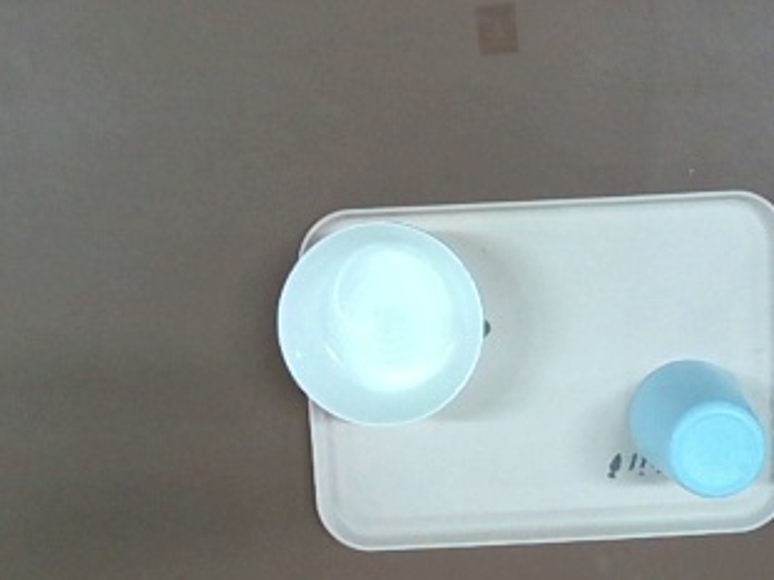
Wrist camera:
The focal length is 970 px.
> Before the grasp: does the bowl fit within a 9.1 in grip aperture? Reply YES or NO.
YES.
> The bowl — depth?
Approximately 23.3 in.
> i need the depth for the tray
The tray sits about 24.0 in away.
